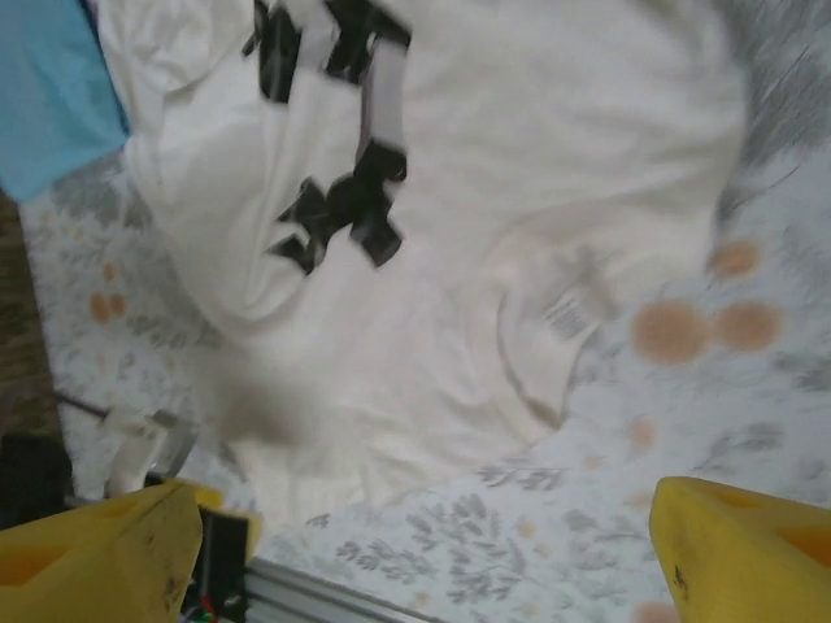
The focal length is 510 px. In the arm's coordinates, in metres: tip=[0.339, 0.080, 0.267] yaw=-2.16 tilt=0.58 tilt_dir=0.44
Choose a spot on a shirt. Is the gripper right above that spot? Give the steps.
Shirt: pixel (520, 260)
Where the gripper would land: (623, 310)
Error right in the image ≈ -0.067 m
Error up in the image ≈ 0.030 m
Image right, in the arm's axes = (cos(yaw), sin(yaw)) = (cos(-2.16), sin(-2.16)) = (-0.556, -0.831)
Image up, in the arm's axes = (-sin(yaw), cos(yaw)) = (0.831, -0.556)
Move = error right × image right + error up × image up = -0.067 × (-0.556, -0.831) + 0.030 × (0.831, -0.556) = (0.062, 0.039) m
Target = tip + move = (0.339, 0.080) + (0.062, 0.039) = (0.401, 0.119) m
Length of the move = √(0.062² + 0.039²) = 0.073 m
Lined up (within 0.02 m)? 0.073 ≥ 0.02, so no
